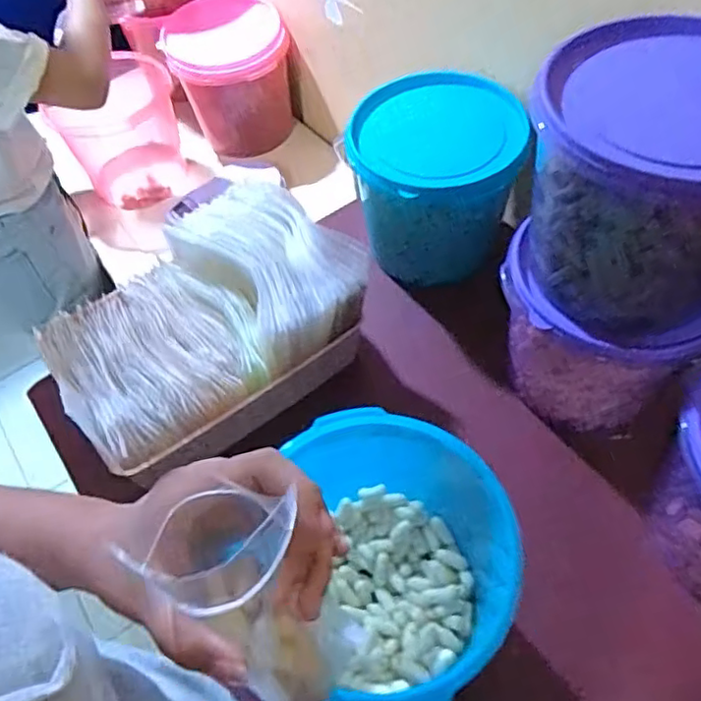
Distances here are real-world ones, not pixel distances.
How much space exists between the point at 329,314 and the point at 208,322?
0.459ft

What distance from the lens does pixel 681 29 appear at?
0.495 metres

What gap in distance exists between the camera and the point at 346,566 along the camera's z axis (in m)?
0.604

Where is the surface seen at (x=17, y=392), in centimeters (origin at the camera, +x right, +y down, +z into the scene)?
(-92.6, 11.4, 175.8)

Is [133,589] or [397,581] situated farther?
[397,581]

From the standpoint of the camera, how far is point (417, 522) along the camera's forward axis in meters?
0.609

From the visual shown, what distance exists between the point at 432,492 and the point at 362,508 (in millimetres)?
70

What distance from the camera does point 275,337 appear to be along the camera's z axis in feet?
2.136

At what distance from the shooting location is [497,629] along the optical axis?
43.6 cm

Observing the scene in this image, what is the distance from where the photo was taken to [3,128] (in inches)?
29.49

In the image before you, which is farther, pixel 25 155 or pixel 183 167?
pixel 183 167

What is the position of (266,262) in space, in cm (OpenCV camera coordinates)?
(-9.4, -10.1, 70.6)

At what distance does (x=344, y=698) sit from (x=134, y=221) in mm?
946

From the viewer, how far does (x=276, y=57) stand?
3.353ft

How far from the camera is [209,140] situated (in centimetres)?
122.6

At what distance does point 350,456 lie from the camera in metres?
0.552

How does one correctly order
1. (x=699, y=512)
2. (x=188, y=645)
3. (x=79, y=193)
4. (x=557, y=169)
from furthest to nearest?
1. (x=79, y=193)
2. (x=699, y=512)
3. (x=557, y=169)
4. (x=188, y=645)

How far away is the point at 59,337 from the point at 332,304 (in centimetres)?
31.8

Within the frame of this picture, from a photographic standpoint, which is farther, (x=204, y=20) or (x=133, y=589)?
(x=204, y=20)

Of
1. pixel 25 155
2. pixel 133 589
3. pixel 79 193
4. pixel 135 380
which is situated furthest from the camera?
pixel 79 193

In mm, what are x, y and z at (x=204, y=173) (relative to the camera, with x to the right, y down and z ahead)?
(-271, -329, 1159)

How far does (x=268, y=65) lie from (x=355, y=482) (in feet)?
2.478

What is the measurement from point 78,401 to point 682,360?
57.8 centimetres
